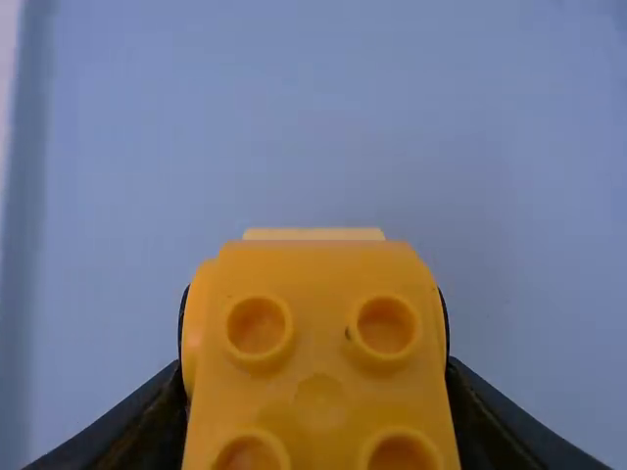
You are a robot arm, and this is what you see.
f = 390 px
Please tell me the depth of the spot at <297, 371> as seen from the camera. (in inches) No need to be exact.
approximately 3 inches

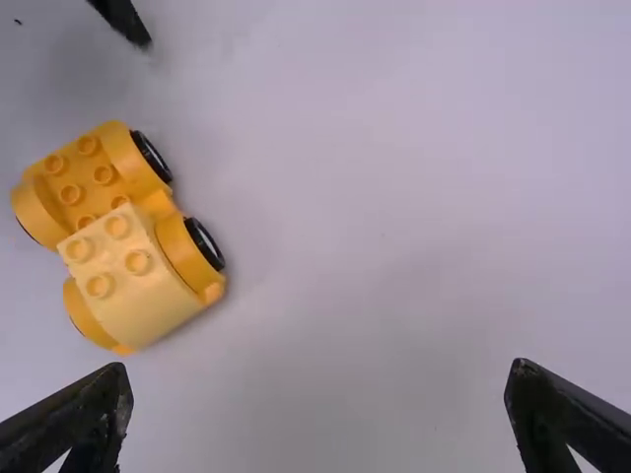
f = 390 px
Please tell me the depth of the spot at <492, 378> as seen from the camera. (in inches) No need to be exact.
approximately 7 inches

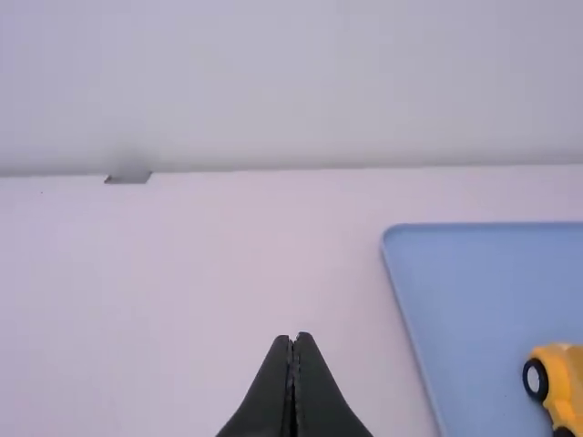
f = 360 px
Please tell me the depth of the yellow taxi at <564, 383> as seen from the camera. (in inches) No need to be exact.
approximately 9 inches

